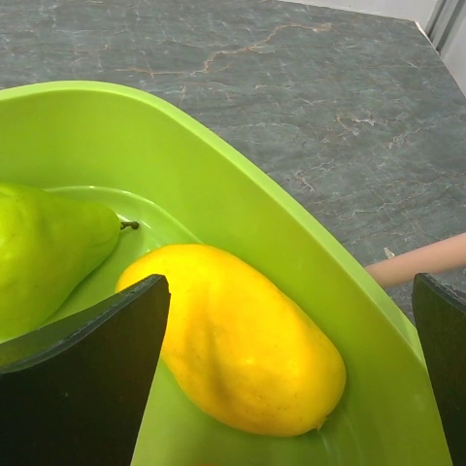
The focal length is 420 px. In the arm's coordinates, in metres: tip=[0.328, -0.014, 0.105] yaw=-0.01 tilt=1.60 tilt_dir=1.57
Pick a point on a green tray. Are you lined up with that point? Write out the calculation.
Green tray: at (85, 140)
Going straight down, the gripper lands at: (275, 327)
Offset right in the picture ~ -0.110 m
Offset up in the picture ~ 0.107 m
Picture right, in the arm's axes = (cos(yaw), sin(yaw)) = (cos(-0.01), sin(-0.01)) = (1.000, -0.010)
Picture up, in the arm's axes = (-sin(yaw), cos(yaw)) = (0.010, 1.000)
Move = offset right * picture right + offset up * picture up = -0.110 * (1.000, -0.010) + 0.107 * (0.010, 1.000) = (-0.109, 0.108) m
New position = tip + move = (0.328, -0.014) + (-0.109, 0.108) = (0.219, 0.094) m
Length of the move = sqrt((-0.109)**2 + 0.108**2) = 0.153 m
Lined up (within 0.02 m)? 0.153 >= 0.02, so no
